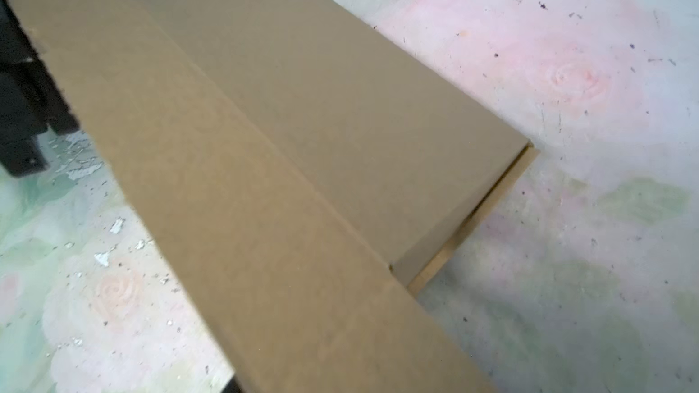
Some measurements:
**Question:** fingers -> the brown cardboard box near (237, 99): lateral, vertical, depth? A rough figure will do.
**Answer:** Left by 1 inch, up by 3 inches and forward by 2 inches

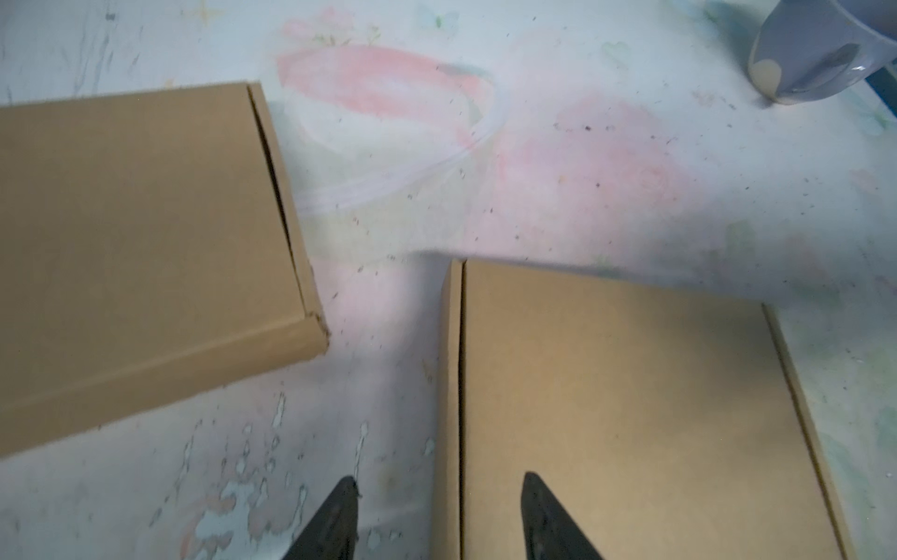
**Question:** fingers -> the box near (160, 296): lateral, vertical, depth? A rough figure will do.
**Answer:** Left by 5 inches, up by 1 inch and forward by 3 inches

